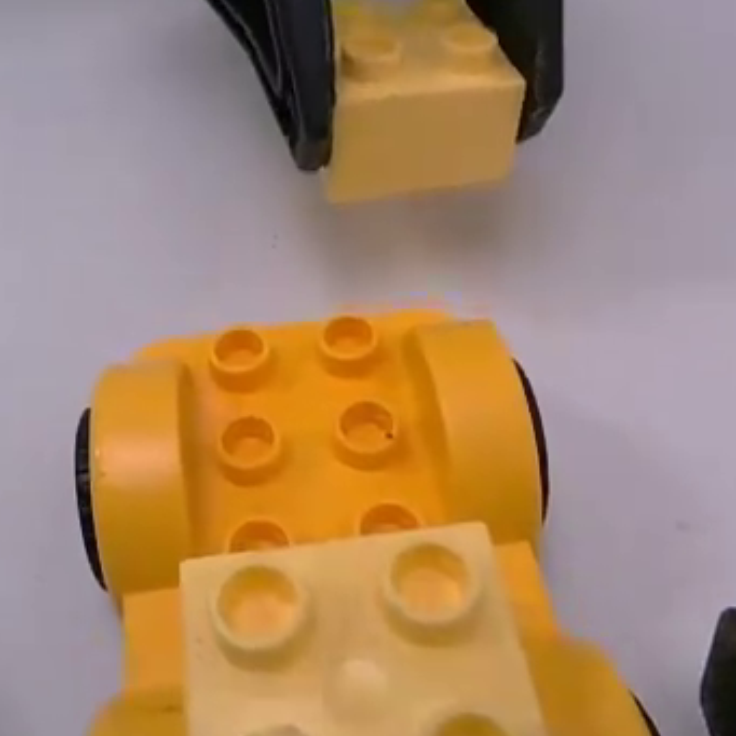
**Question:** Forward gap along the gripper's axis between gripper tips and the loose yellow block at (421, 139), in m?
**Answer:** 0.069 m.

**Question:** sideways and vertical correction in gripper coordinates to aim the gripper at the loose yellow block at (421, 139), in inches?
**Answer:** Right by 0.8 in; up by 1.7 in.

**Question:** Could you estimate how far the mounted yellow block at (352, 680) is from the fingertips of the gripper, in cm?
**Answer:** 2.0 cm.

